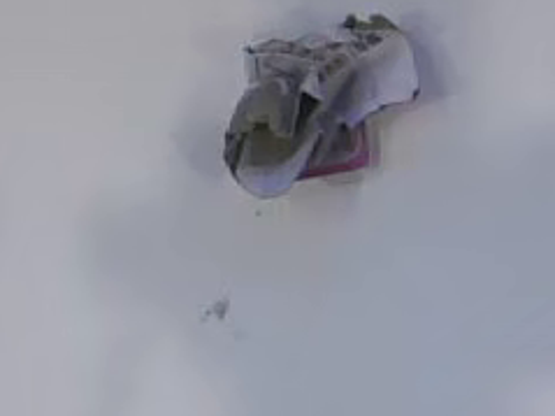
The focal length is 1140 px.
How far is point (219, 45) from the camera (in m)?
0.32
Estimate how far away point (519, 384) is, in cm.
31.2
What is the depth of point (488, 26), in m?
0.31
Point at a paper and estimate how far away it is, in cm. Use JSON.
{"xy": [319, 84], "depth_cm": 28.9}
